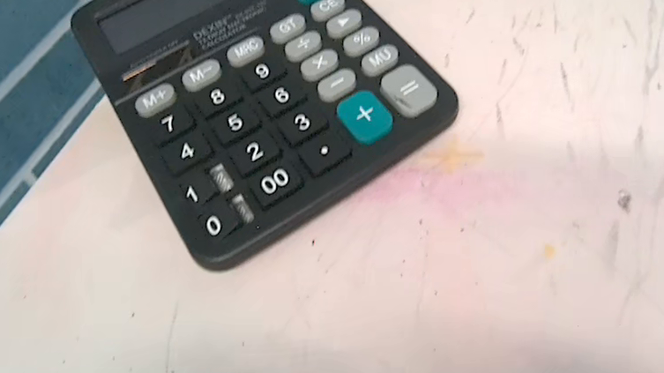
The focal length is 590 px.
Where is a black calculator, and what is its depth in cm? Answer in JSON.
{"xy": [272, 93], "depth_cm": 24.9}
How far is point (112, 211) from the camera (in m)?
0.244
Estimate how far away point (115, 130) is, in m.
0.274
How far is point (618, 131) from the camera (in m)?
0.232
